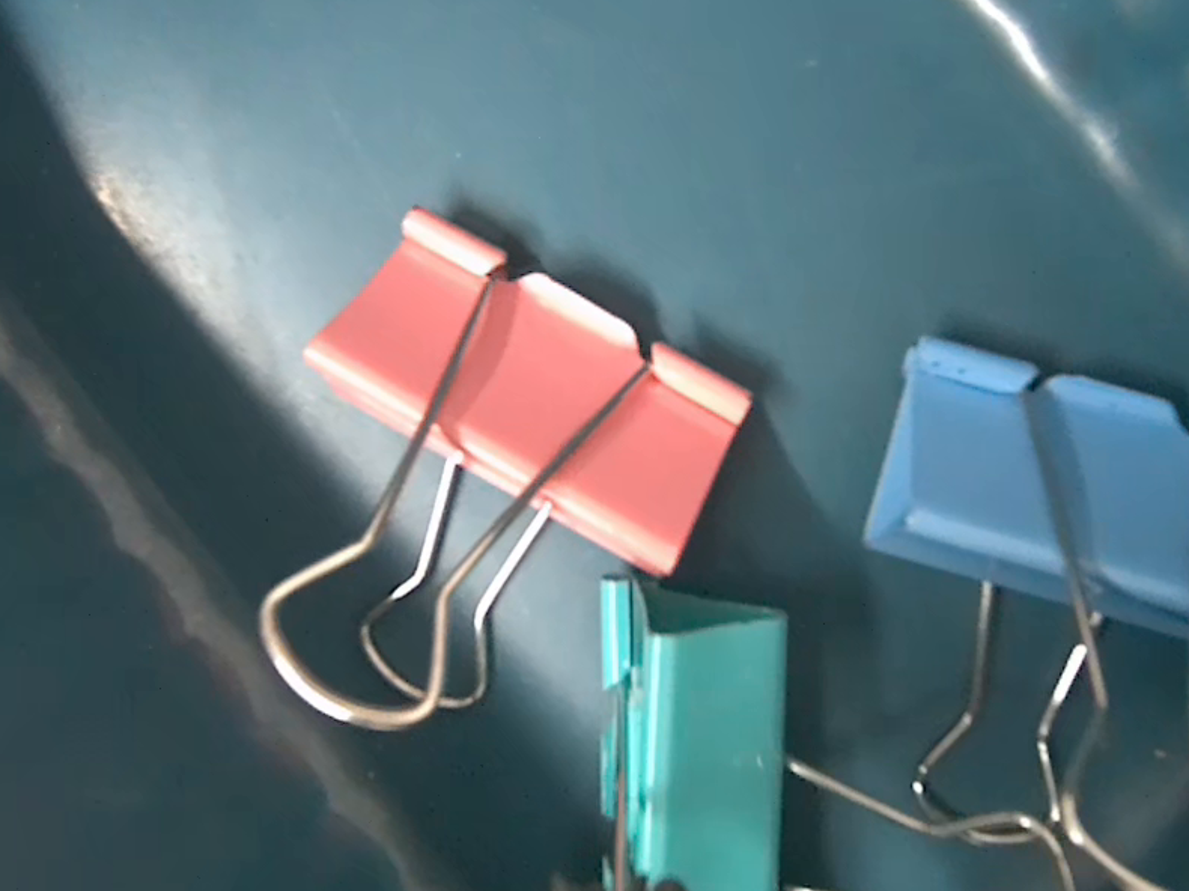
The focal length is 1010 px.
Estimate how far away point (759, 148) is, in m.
0.136
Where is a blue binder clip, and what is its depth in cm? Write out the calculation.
Position in the image: (1049, 488)
Edges: (1048, 801), (1156, 398)
Apparent size = √((1156 − 1048)² + (801 − 398)²) = 417 px
Real size ≈ 5.2 cm
Depth = focal length × real size ÷ apparent size = 1010 × 5.2 ÷ 417 = 12.6 cm
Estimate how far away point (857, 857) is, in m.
0.139
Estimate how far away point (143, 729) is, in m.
0.130
